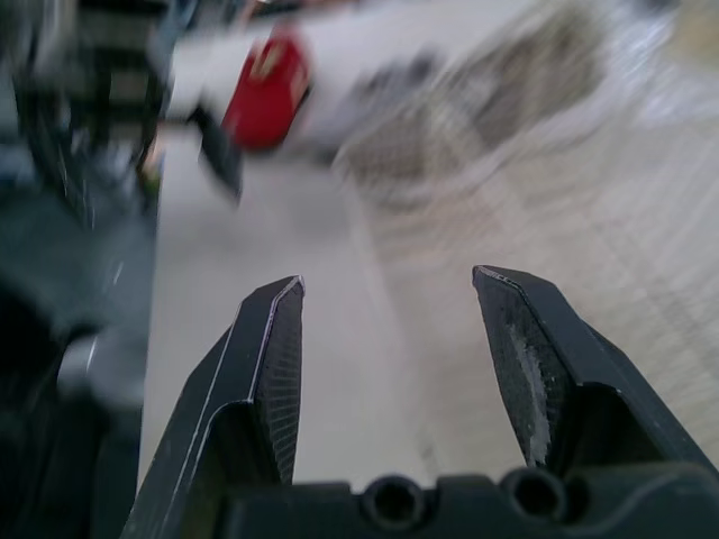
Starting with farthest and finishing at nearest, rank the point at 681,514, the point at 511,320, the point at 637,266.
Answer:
the point at 637,266
the point at 511,320
the point at 681,514

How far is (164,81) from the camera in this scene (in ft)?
0.897

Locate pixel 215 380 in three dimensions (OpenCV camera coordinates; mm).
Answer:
(-21, 17, 65)

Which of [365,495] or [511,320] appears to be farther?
[511,320]

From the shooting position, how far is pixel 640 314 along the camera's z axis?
313mm

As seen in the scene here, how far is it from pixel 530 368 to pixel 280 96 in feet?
1.516

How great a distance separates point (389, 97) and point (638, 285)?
269 mm

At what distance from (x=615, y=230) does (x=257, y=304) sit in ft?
1.187

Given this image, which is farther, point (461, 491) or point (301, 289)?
point (301, 289)

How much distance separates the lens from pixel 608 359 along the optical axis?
6.3 cm

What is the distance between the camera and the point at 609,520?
1.98 inches

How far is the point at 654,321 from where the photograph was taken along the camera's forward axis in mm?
309

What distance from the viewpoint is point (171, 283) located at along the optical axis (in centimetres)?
38.4

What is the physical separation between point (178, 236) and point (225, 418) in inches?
15.27

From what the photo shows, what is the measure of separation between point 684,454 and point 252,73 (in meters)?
0.504

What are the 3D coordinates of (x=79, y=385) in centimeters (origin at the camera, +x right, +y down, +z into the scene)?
(-28.7, 12.3, 45.0)

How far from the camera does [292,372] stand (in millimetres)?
81

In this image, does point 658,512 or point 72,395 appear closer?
point 658,512

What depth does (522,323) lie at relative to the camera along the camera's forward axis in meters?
0.074

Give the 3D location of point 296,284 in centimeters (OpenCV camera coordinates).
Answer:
(-1.3, 0.4, 9.3)

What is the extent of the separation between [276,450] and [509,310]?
47 mm

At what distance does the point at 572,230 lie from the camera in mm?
355

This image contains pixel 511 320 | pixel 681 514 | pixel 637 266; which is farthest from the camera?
pixel 637 266
